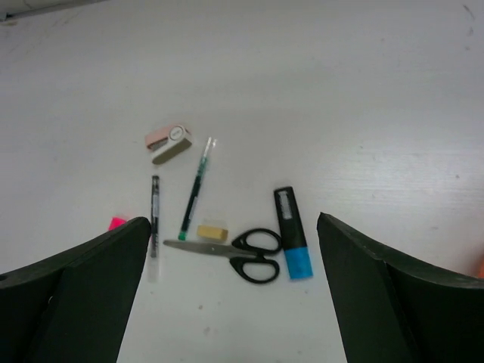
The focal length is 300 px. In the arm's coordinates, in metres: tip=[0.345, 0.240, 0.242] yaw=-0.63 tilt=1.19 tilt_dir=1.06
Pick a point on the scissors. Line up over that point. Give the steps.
Scissors: pixel (240, 253)
Going straight down, the gripper lands at: (292, 250)
Offset right in the image ≈ -0.062 m
Offset up in the image ≈ -0.001 m
Image right, in the arm's axes = (cos(yaw), sin(yaw)) = (cos(-0.63), sin(-0.63)) = (0.808, -0.589)
Image up, in the arm's axes = (-sin(yaw), cos(yaw)) = (0.589, 0.808)
Move = offset right × image right + offset up × image up = -0.062 × (0.808, -0.589) + (-0.001) × (0.589, 0.808) = (-0.051, 0.036) m
New position = tip + move = (0.345, 0.240) + (-0.051, 0.036) = (0.294, 0.276) m
Distance to move = √((-0.051)² + 0.036²) = 0.062 m
Already lined up (within 0.02 m)? 0.062 ≥ 0.02, so no
